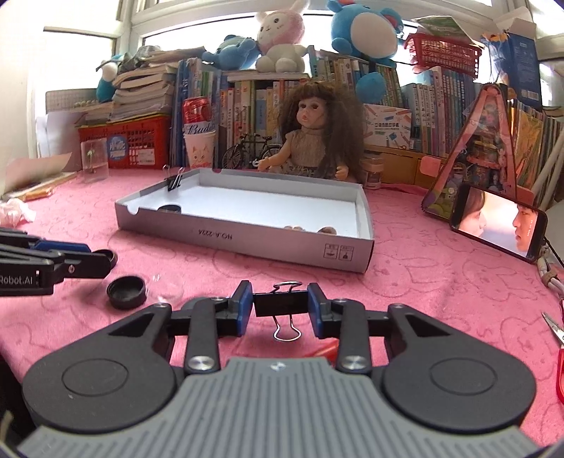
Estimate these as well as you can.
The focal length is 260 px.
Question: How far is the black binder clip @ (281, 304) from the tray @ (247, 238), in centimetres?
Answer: 12.7 centimetres

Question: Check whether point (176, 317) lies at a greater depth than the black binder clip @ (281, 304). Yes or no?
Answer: no

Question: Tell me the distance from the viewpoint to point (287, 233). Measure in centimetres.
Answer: 24.0 centimetres

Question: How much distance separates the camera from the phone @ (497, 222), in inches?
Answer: 11.6 inches

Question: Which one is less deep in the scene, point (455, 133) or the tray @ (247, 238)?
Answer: the tray @ (247, 238)

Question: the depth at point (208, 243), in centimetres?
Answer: 26.5 centimetres

